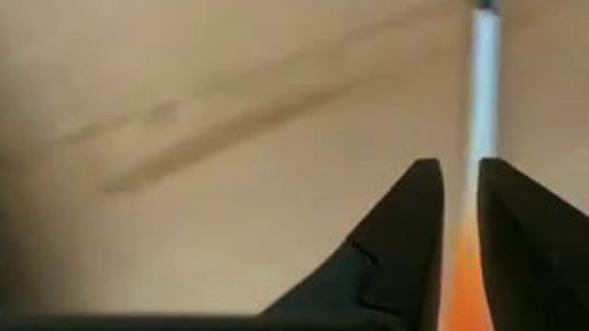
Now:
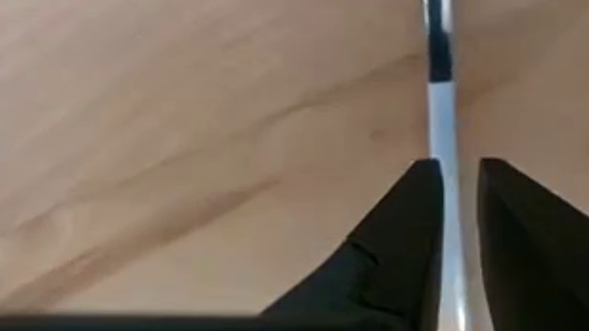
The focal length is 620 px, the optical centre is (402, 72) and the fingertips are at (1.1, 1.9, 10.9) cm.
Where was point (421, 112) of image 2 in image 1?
[468, 37]
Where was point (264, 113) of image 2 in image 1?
[350, 30]
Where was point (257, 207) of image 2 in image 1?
[340, 106]
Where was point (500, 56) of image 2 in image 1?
out of view
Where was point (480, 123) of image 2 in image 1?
[514, 50]
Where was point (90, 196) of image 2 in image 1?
[209, 90]
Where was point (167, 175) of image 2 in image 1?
[271, 75]
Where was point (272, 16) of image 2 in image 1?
out of view
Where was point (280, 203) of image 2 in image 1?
[357, 102]
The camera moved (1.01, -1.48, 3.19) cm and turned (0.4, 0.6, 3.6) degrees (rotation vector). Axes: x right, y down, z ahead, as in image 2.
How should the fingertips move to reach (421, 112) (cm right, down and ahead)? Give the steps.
Same point in image 1: (468, 37)
Lens distortion: small
Without the rotation = (468, 37) rotated by (-0.4, -0.6, -3.6) degrees = (459, 38)
Shift in y = 38 − 112 = -74 px
Pixels from centre = 38 − 72 = -34 px
Depth = (focal length × move down − pixels from centre × move ahead) ÷ shift = (620 × (-1.48) − (-34) × 3.19) ÷ (-74) = (-917.6 − (-108.46)) ÷ (-74) = -809.14 ÷ (-74) = 10.9 cm
Right of the camera = (x − centre x) × depth ÷ focal length = (421 − 402) × 10.9 ÷ 620 = 0.3 cm
Down from the camera = (y − centre y) × depth ÷ focal length = (112 − 72) × 10.9 ÷ 620 = 0.7 cm
From the fingertips = (right, down, depth) − fingertips = (0.3, 0.7, 10.9) − (1.1, 1.9, 10.9) = (-0.8, -1.2, 0.0) cm
Would closing now pinch that exact spot? maybe
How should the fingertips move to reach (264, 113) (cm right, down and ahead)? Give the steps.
Same point in image 1: (350, 30)
Lens distortion: small
Without the rotation = (350, 30) rotated by (-0.4, -0.6, -3.6) degrees = (341, 38)
Shift in x = 341 − 264 = 77 px
Pixels from centre = 341 − 402 = -61 px
Depth = (focal length × move right − pixels from centre × move ahead) ÷ shift = (620 × 1.01 − (-61) × 3.19) ÷ 77 = (626.2 − (-194.59)) ÷ 77 = 820.79 ÷ 77 = 10.7 cm
Right of the camera = (x − centre x) × depth ÷ focal length = (264 − 402) × 10.7 ÷ 620 = -2.4 cm
Down from the camera = (y − centre y) × depth ÷ focal length = (113 − 72) × 10.7 ÷ 620 = 0.7 cm
From the fingertips = (right, down, depth) − fingertips = (-2.4, 0.7, 10.7) − (1.1, 1.9, 10.9) = (-3.5, -1.2, -0.2) cm
Would closing now pinch that exact spot? maybe
